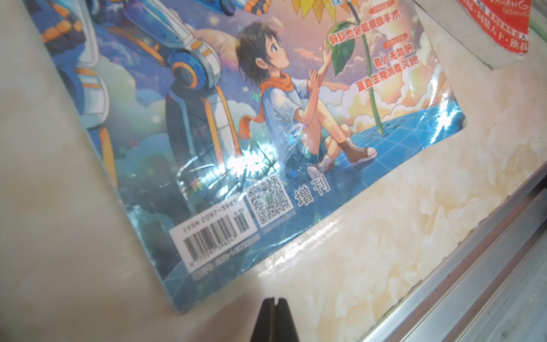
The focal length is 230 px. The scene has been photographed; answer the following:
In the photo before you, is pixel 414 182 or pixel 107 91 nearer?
pixel 107 91

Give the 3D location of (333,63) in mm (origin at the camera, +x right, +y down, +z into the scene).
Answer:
(34, -56, 130)

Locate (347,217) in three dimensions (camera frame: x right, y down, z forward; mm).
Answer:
(42, 25, 130)

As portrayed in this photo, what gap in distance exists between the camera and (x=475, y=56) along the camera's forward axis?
0.191 m

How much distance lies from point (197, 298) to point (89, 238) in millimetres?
48

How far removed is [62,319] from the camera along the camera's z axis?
0.082 metres

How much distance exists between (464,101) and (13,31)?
261 millimetres

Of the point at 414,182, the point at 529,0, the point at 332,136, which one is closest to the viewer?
the point at 332,136

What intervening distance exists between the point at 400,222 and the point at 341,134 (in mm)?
67

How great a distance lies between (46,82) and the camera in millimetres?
88

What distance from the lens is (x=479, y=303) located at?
162 millimetres

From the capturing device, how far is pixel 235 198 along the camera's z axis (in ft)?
0.347

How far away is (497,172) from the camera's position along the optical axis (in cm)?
18.5

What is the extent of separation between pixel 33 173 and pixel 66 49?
0.146ft

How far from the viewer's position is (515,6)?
0.609 feet

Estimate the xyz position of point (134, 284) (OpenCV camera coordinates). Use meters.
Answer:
(-0.056, 0.043, 0.091)

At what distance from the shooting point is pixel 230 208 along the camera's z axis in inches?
4.12

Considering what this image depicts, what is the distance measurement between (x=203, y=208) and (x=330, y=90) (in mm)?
89

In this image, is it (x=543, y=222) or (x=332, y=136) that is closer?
(x=332, y=136)

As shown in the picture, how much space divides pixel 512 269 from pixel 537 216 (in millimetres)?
59

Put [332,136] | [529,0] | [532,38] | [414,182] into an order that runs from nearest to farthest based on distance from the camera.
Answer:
1. [332,136]
2. [414,182]
3. [529,0]
4. [532,38]

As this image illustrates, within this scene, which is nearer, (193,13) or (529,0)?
(193,13)

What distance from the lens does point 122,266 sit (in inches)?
3.57
